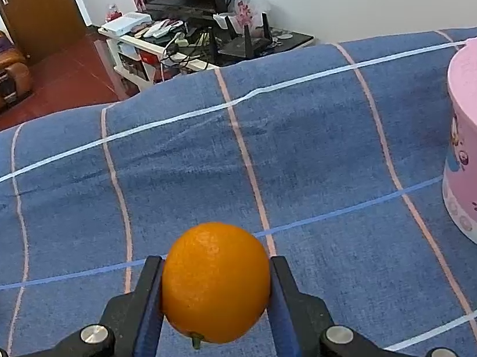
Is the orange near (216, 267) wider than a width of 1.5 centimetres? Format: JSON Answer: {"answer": true}
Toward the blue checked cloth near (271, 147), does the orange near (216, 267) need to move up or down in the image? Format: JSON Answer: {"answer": "up"}
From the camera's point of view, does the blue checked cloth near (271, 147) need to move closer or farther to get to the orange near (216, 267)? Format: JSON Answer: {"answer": "closer"}
